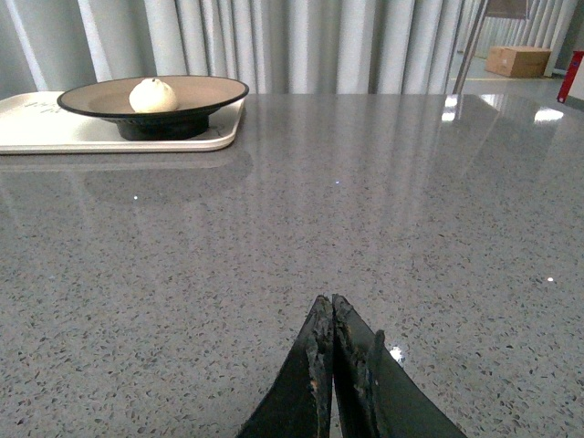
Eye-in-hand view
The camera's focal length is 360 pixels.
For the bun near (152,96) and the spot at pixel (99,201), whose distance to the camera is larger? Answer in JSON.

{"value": "bun near (152,96)"}

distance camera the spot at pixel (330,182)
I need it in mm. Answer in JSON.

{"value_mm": 350}

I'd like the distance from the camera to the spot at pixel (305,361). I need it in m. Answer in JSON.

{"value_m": 0.072}

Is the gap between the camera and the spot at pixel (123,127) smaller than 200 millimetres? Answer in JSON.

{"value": false}

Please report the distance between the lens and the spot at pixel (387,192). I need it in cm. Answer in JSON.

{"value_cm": 33.0}

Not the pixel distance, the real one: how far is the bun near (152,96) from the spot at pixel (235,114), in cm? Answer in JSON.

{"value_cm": 12.8}

